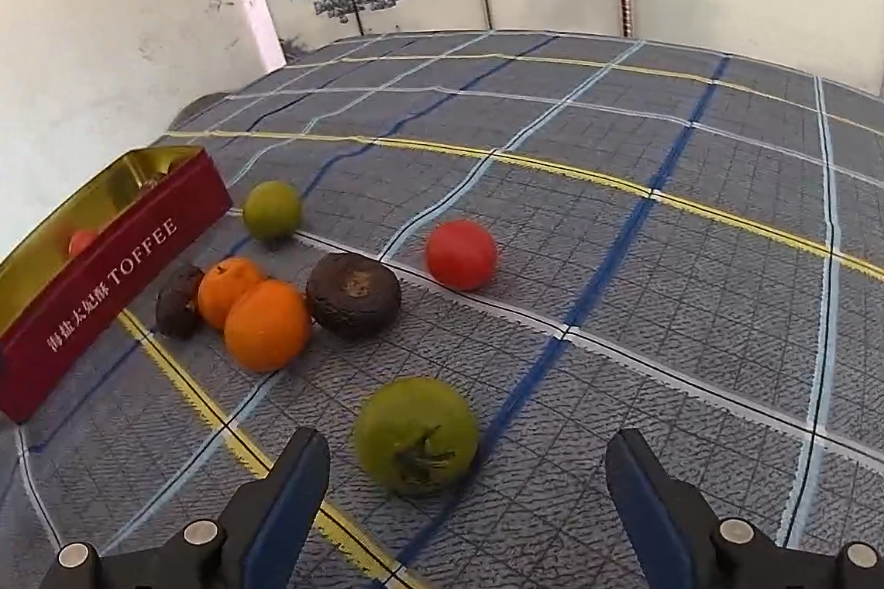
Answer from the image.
How wide is the green fruit from the gripper's point of view? Report lengths in centimetres. Tell me briefly.
Answer: 3.7 cm, roughly.
how far away is the grey cloth at (x=703, y=289) from the green fruit at (x=416, y=434)
Report lengths in centimetres. Tell me briefly.
Answer: 13.4 cm
distance camera the grey cloth
Report lengths in centimetres. Tell me briefly.
Answer: Depth: 18.4 cm.
